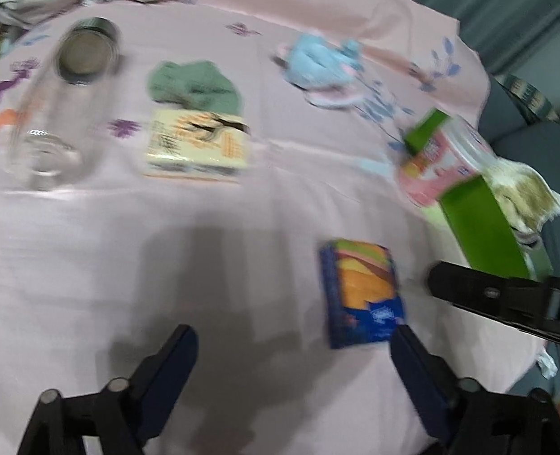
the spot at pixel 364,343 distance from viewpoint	14.3 centimeters
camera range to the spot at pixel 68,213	13.8 centimeters
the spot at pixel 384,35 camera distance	49.8 centimeters
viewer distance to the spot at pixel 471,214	26.7 centimeters
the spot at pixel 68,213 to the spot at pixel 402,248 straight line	27.0 centimeters
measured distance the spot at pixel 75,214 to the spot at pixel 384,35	67.7 centimeters
